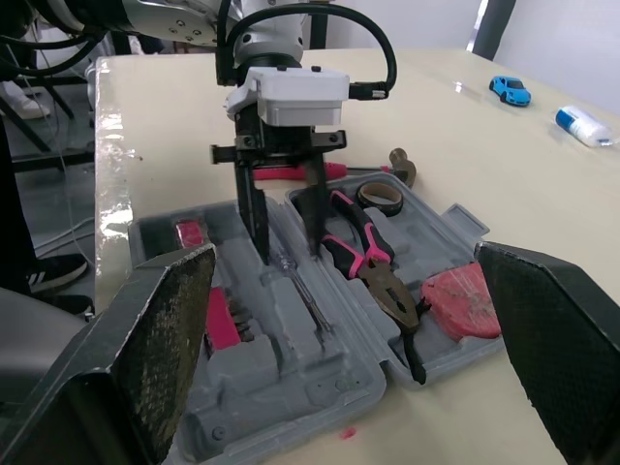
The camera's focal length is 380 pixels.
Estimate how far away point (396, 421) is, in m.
0.207
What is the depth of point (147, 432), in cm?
6.2
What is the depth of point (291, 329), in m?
0.235
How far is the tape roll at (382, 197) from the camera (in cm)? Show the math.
Physical size: about 4.5 cm
Endpoints: (357, 188), (402, 205)
Apparent size = sqrt((402 - 357)^2 + (205 - 188)^2) = 48 px
Depth = focal length * physical size / apparent size = 380 * 4.5 / 48 = 35.6 cm
